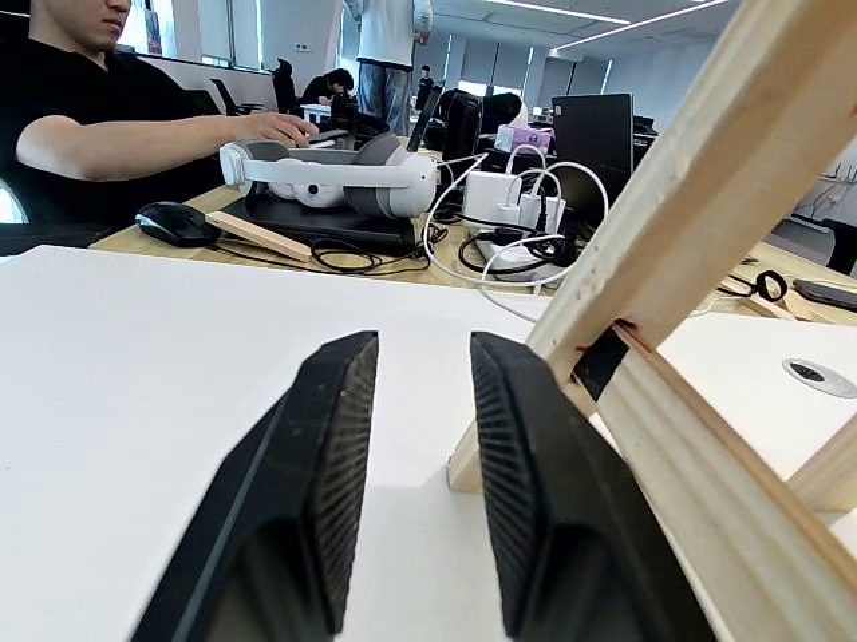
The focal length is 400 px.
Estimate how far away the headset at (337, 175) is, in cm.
52.7
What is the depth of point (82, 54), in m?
0.708
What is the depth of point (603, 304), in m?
0.112
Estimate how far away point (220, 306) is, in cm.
34.2
